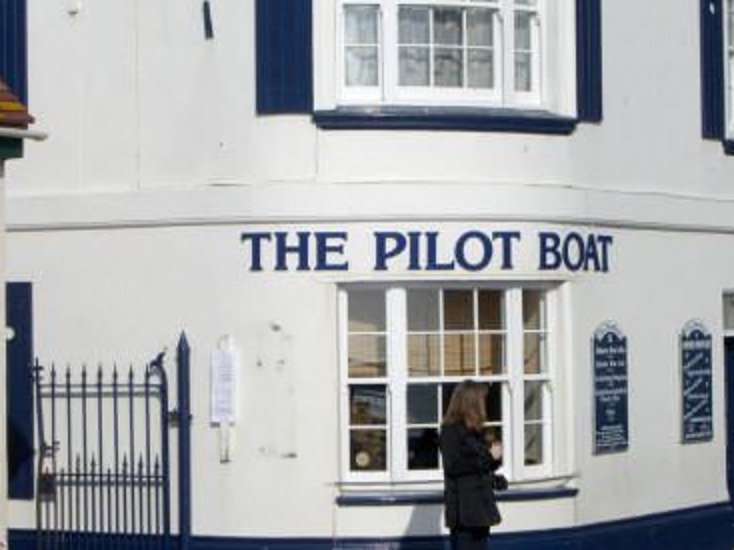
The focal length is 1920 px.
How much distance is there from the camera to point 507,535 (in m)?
15.5

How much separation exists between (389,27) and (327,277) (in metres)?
2.07

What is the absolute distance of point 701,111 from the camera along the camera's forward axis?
18.0 meters

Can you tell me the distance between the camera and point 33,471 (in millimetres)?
16561

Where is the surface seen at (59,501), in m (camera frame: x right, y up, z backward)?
(-2.60, -1.90, -16.36)

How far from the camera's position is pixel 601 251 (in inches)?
646

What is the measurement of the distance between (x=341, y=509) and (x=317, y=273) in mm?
1864

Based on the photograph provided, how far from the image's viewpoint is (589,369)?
1621cm

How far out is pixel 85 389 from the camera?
1611 cm

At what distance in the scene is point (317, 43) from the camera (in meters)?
15.3

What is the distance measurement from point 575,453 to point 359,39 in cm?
386

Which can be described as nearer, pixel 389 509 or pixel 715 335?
pixel 389 509

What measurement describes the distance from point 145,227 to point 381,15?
264 cm

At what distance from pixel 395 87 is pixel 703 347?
4.38m

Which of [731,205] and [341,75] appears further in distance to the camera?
[731,205]

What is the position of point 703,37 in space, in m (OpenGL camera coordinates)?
(3.16, 2.24, -18.00)

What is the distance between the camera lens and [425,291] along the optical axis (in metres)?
15.5

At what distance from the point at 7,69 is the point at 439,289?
4.45 meters

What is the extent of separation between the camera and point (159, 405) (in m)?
15.8

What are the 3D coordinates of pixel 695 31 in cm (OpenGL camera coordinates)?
(307, 228, -1791)
